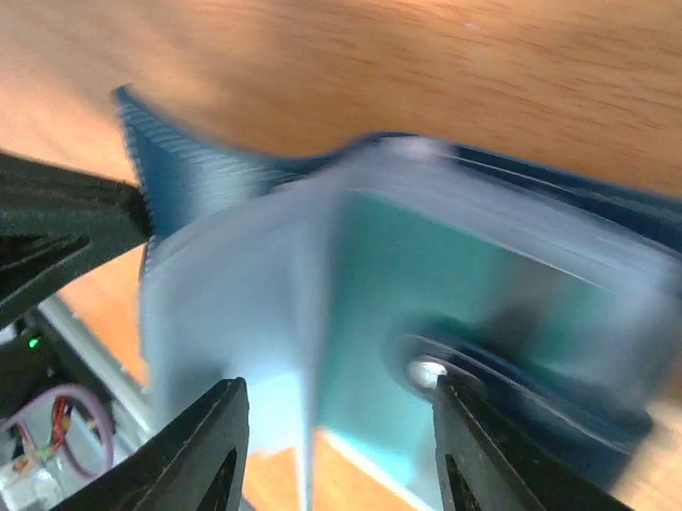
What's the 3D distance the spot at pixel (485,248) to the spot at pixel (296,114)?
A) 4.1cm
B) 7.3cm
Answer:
B) 7.3cm
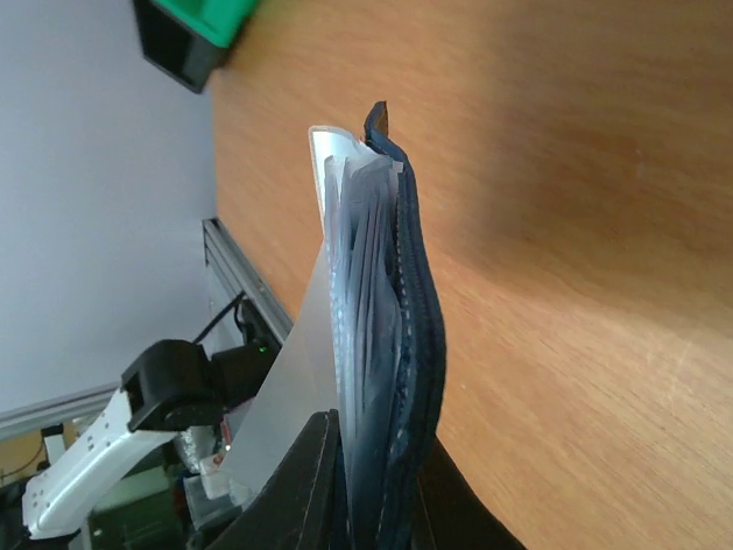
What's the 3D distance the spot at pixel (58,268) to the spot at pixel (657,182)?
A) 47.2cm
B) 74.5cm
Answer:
B) 74.5cm
